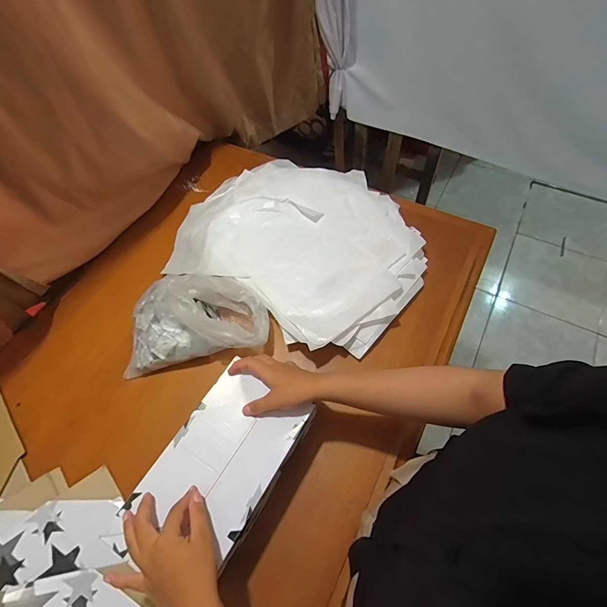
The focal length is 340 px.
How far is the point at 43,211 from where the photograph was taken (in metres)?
0.658

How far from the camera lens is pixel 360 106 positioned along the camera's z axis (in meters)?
0.999

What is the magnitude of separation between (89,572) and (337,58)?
1.177 metres

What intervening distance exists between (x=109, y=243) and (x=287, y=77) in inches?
27.93

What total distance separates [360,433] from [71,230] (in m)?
0.702

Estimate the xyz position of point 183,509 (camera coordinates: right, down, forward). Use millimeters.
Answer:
(-145, 249, 415)

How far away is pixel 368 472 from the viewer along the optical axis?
1.776 feet

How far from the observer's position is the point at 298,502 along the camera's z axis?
0.534 metres

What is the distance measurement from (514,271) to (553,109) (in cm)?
104.5

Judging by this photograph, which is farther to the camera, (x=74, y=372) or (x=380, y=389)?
(x=74, y=372)

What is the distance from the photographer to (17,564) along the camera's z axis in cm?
47.9

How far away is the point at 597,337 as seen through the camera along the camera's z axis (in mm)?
1449

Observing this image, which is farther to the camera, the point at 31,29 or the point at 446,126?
the point at 446,126

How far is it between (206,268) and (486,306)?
1320 mm

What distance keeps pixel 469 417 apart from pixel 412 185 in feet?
5.345

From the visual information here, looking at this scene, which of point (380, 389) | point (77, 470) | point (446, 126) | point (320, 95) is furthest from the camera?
point (320, 95)

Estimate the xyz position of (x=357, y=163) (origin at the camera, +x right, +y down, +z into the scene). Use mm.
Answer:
(268, -689, 1693)

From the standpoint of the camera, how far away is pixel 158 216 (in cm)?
84.7

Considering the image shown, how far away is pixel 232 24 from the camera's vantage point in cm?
79.1

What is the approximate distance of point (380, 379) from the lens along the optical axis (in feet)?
1.460

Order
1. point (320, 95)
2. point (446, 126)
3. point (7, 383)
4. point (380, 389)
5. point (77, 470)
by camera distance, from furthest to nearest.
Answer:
point (320, 95) → point (446, 126) → point (7, 383) → point (77, 470) → point (380, 389)

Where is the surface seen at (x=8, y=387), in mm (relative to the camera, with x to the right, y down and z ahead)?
(-556, 158, 646)
